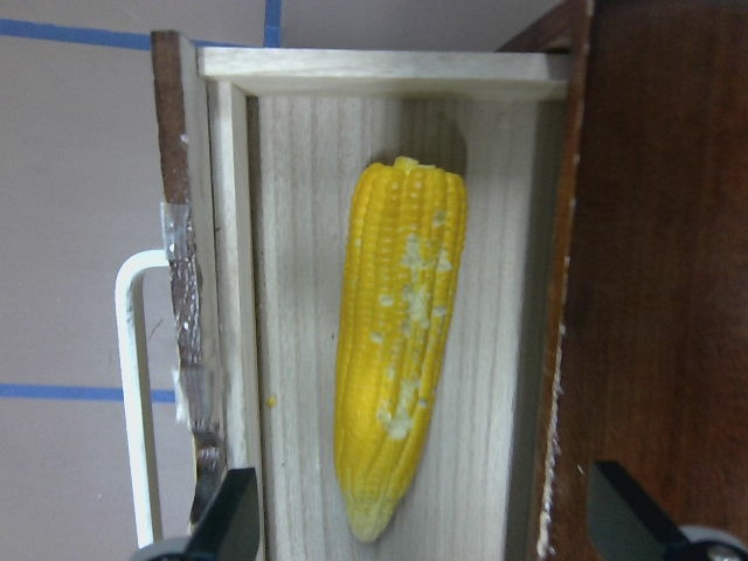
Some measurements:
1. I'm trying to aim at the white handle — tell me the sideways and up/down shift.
0.118 metres left and 0.046 metres up.
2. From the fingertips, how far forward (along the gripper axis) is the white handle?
0.075 metres.
